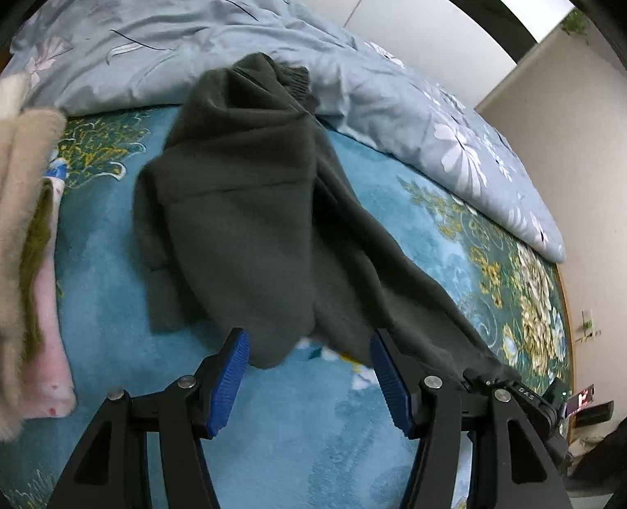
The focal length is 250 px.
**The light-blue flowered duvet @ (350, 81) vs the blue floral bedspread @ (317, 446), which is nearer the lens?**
blue floral bedspread

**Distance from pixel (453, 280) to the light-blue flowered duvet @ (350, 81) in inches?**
14.6

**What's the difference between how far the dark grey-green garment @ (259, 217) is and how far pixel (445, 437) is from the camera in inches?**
5.7

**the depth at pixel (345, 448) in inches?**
7.9

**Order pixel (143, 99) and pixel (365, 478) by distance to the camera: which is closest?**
pixel (365, 478)

